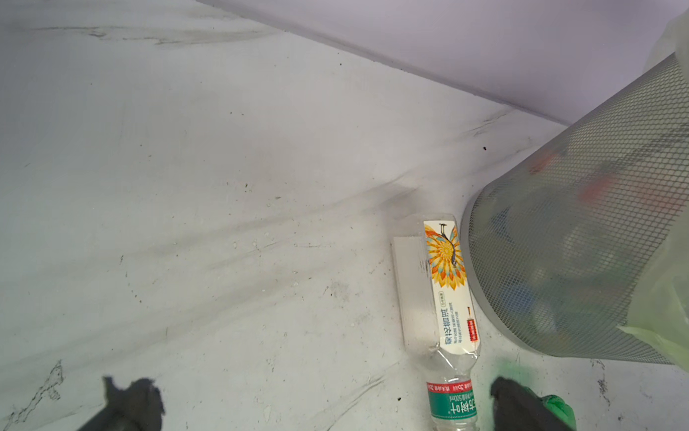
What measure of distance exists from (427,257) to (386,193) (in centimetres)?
10.9

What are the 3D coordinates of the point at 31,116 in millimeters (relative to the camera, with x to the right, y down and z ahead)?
(-292, -86, 297)

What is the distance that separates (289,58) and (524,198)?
0.316 m

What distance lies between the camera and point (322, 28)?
46.9 centimetres

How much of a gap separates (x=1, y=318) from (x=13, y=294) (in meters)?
0.017

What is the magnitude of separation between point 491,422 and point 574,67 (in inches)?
18.89

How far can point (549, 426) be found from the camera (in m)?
0.079

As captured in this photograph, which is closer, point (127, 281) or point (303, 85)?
point (127, 281)

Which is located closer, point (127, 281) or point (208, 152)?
point (127, 281)

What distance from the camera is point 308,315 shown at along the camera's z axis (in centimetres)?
32.8

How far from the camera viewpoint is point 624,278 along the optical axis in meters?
0.255

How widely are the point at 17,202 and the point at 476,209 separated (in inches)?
18.16

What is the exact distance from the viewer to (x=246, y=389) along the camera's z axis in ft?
0.950

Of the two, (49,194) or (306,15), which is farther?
(306,15)

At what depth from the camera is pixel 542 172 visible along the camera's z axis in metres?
0.333

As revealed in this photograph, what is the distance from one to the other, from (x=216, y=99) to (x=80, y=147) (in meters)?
0.138

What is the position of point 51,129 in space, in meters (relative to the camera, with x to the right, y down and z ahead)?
(-0.275, -0.076, 0.299)

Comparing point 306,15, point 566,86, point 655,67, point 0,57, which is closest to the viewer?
point 655,67

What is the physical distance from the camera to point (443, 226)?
0.335 m

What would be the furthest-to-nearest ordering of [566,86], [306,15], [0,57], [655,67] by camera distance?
[566,86]
[306,15]
[0,57]
[655,67]

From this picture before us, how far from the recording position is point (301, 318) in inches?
12.82

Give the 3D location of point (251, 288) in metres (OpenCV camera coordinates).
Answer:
(-0.089, 0.065, 0.318)

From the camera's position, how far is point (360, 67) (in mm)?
461
